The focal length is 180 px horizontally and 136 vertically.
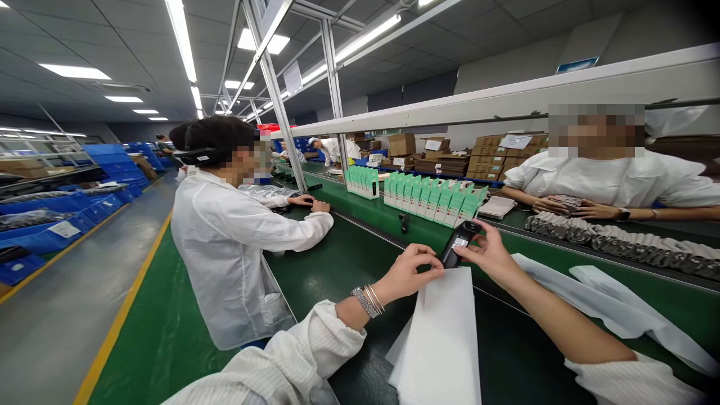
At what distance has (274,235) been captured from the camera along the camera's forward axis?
0.517 meters

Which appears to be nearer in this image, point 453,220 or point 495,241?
point 495,241

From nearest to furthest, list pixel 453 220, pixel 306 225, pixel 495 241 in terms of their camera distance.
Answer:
1. pixel 495 241
2. pixel 306 225
3. pixel 453 220

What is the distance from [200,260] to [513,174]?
1383mm

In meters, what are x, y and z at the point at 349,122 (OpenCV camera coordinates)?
(-0.022, -0.341, 0.561)

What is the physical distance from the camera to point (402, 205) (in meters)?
0.837

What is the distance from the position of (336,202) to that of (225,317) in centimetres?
83.2

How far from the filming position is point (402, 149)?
4.466 meters

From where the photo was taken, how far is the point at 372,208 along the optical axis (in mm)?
1050

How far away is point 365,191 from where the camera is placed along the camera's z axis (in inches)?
39.76

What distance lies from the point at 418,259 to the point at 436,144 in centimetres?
396.5

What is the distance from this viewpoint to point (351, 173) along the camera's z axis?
3.517 ft

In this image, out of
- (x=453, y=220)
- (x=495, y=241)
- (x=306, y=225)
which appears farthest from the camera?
(x=453, y=220)

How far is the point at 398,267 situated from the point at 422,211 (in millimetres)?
489

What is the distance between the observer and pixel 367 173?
3.116 ft

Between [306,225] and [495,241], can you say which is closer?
[495,241]

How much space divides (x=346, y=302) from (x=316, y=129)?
0.776m

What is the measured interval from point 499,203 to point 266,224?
0.947 metres

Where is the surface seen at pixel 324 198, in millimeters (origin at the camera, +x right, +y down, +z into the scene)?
(-215, -52, 1221)

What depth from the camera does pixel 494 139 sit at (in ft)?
8.951

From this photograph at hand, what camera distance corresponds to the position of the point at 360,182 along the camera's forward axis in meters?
1.025

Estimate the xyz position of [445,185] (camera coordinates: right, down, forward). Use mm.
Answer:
(338, -95, 674)

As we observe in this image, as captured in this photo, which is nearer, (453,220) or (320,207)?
(453,220)
